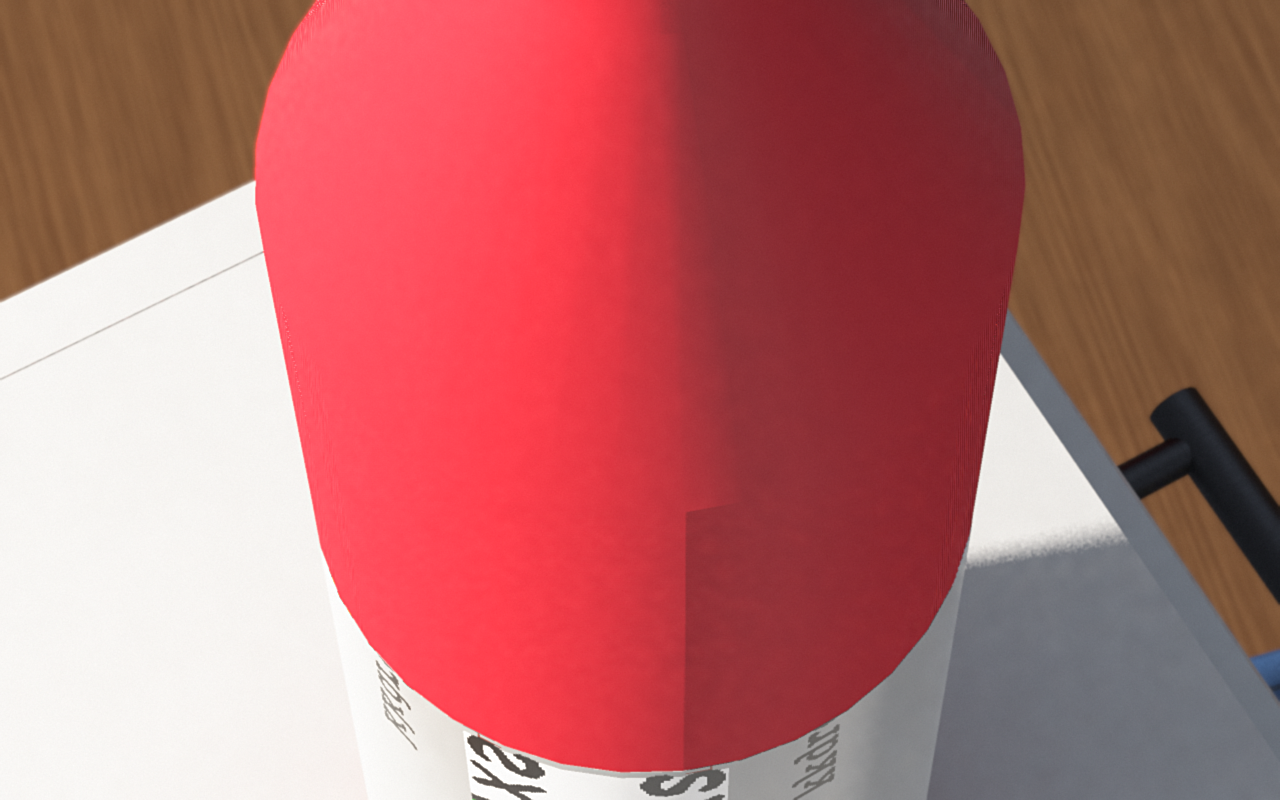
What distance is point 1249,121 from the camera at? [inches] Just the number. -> 85.2
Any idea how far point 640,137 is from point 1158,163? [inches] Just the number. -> 70.4
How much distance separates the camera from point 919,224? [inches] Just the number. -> 16.4
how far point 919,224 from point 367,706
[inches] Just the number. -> 5.6
